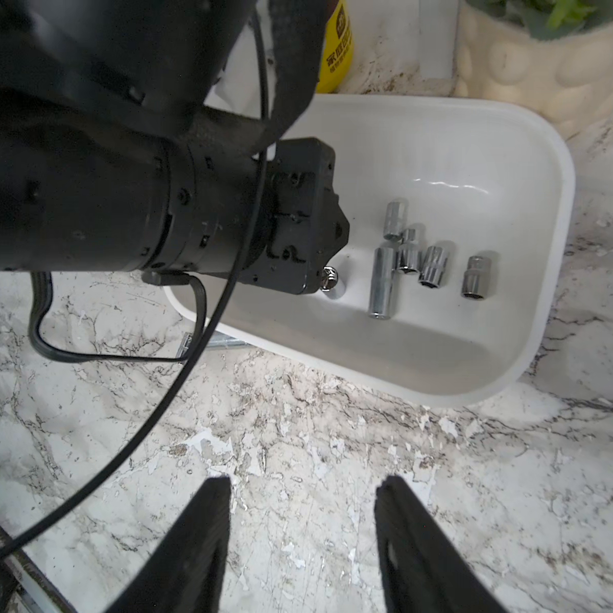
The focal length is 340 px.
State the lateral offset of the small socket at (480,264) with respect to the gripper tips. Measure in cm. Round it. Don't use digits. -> twelve centimetres to the right
